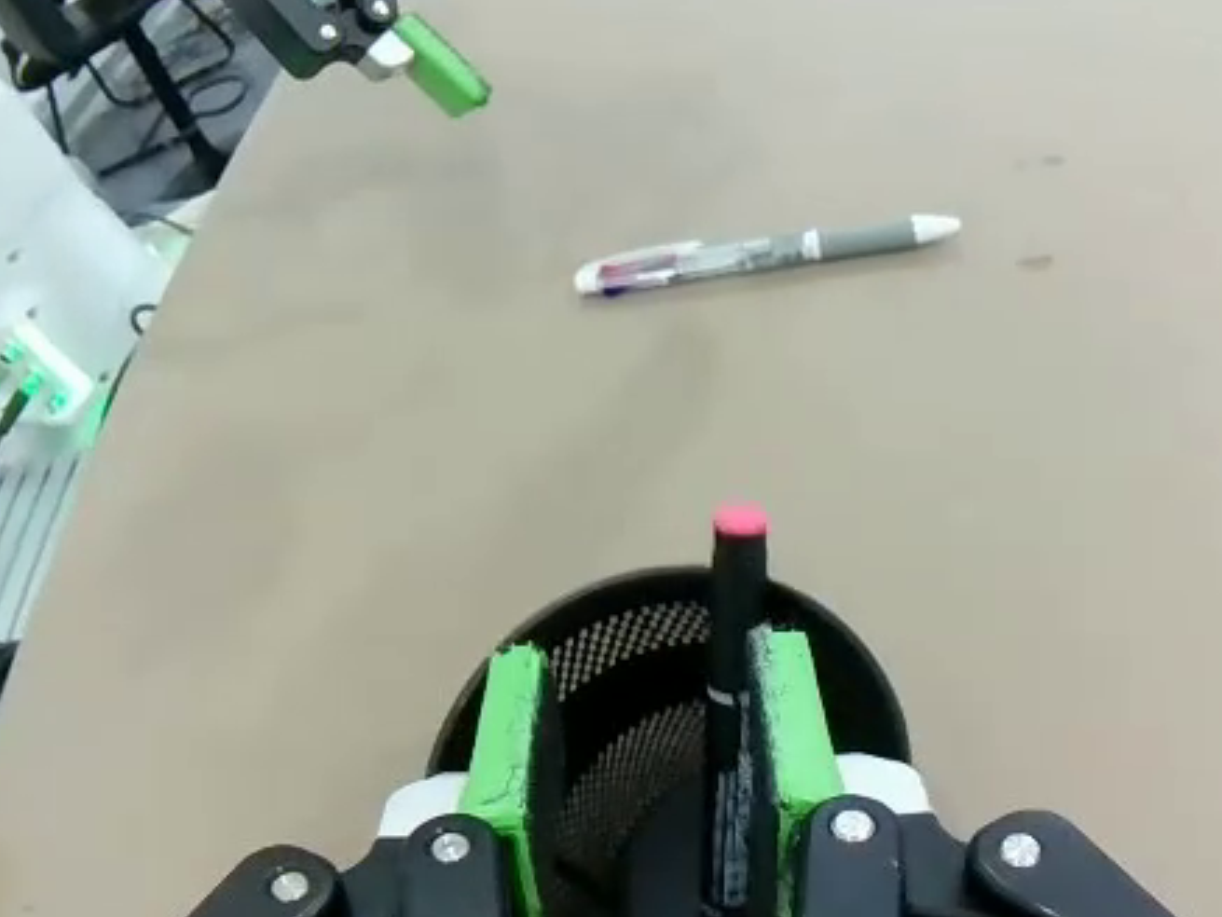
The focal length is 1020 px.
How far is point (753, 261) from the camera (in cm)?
35.5
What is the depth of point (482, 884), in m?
0.10
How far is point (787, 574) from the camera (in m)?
0.28
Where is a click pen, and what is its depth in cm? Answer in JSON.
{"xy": [762, 255], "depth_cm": 35.3}
